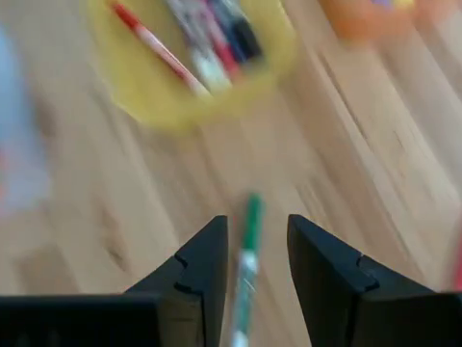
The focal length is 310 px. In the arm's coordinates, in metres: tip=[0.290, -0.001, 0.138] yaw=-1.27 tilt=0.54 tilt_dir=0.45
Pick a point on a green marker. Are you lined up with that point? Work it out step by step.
Green marker: pixel (249, 242)
Going straight down, the gripper lands at: (258, 229)
Error right in the image ≈ -0.007 m
Error up in the image ≈ -0.010 m
Image right, in the arm's axes = (cos(yaw), sin(yaw)) = (cos(-1.27), sin(-1.27)) = (0.296, -0.955)
Image up, in the arm's axes = (-sin(yaw), cos(yaw)) = (0.955, 0.296)
Move = error right * image right + error up * image up = -0.007 * (0.296, -0.955) + (-0.010) * (0.955, 0.296) = (-0.012, 0.004) m
Target = tip + move = (0.290, -0.001) + (-0.012, 0.004) = (0.278, 0.003) m
Length of the move = sqrt((-0.012)^2 + 0.004^2) = 0.013 m
Lined up (within 0.02 m)? 0.013 < 0.02, so yes
